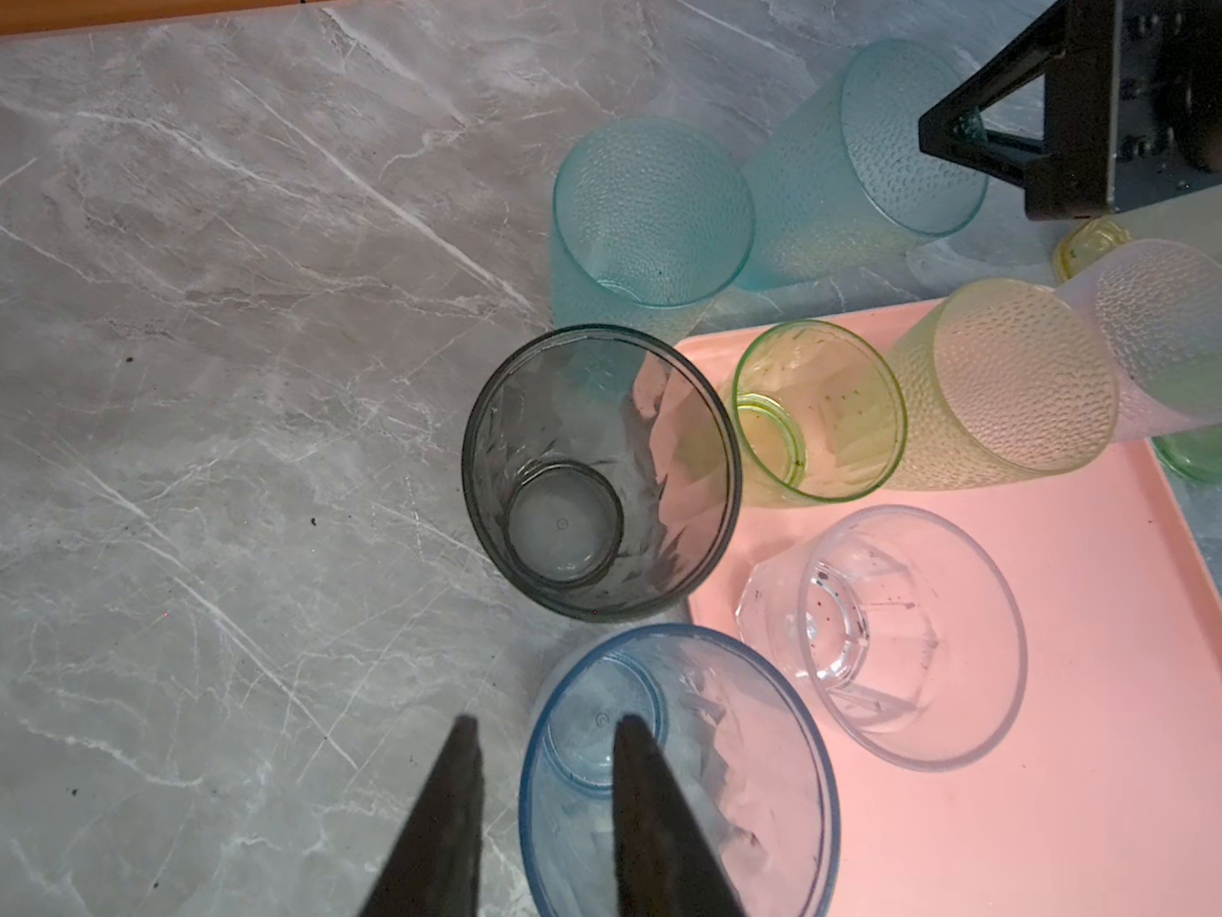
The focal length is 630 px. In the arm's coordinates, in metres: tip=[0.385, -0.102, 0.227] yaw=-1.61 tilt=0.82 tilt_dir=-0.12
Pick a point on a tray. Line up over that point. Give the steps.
Tray: pixel (1127, 839)
Going straight down, the gripper lands at: (515, 675)
Offset right in the image ≈ 0.286 m
Offset up in the image ≈ -0.069 m
Image right, in the arm's axes = (cos(yaw), sin(yaw)) = (cos(-1.61), sin(-1.61)) = (-0.039, -0.999)
Image up, in the arm's axes = (-sin(yaw), cos(yaw)) = (0.999, -0.039)
Move = offset right × image right + offset up × image up = 0.286 × (-0.039, -0.999) + (-0.069) × (0.999, -0.039) = (-0.080, -0.283) m
Goal = tip + move = (0.385, -0.102) + (-0.080, -0.283) = (0.305, -0.385) m
Distance to move = √((-0.080)² + (-0.283)²) = 0.294 m
Lined up before moving (within 0.02 m)? 0.294 ≥ 0.02, so no
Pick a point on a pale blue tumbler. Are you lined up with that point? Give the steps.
Pale blue tumbler: pixel (650, 241)
Going straight down, the gripper lands at: (515, 675)
Offset right in the image ≈ 0.045 m
Offset up in the image ≈ 0.147 m
Image right, in the arm's axes = (cos(yaw), sin(yaw)) = (cos(-1.61), sin(-1.61)) = (-0.039, -0.999)
Image up, in the arm's axes = (-sin(yaw), cos(yaw)) = (0.999, -0.039)
Move = offset right × image right + offset up × image up = 0.045 × (-0.039, -0.999) + 0.147 × (0.999, -0.039) = (0.145, -0.051) m
Goal = tip + move = (0.385, -0.102) + (0.145, -0.051) = (0.530, -0.153) m
Distance to move = √(0.145² + (-0.051)²) = 0.154 m
Lined up (within 0.02 m)? 0.154 ≥ 0.02, so no
